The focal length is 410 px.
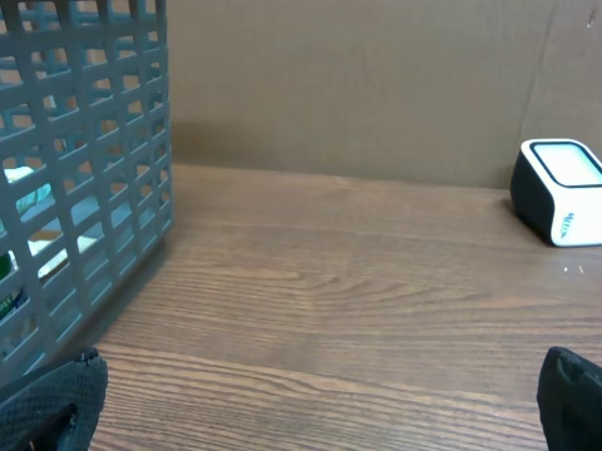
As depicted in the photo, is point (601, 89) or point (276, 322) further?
point (601, 89)

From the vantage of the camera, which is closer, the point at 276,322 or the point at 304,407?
the point at 304,407

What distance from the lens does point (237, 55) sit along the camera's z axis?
58.8cm

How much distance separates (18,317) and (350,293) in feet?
0.83

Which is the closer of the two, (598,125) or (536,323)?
(536,323)

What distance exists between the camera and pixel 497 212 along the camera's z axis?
52.1 centimetres

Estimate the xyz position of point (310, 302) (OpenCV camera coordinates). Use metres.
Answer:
(0.009, 0.070, 0.372)

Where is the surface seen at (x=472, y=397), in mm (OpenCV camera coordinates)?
(121, 122, 282)

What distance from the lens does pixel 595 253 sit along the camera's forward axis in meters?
0.44

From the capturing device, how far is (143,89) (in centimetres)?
32.4

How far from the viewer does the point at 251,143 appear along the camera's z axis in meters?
0.65

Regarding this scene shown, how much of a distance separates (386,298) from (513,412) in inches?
5.44

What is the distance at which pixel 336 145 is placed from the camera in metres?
0.62

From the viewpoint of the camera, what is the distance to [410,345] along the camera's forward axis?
0.33 m

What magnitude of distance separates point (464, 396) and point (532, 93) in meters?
0.42

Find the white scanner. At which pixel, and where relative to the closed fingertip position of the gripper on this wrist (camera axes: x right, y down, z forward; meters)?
[570,192], offset (0.290, -0.070, 0.333)

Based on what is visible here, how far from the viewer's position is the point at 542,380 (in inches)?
3.37

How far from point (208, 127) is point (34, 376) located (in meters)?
0.61
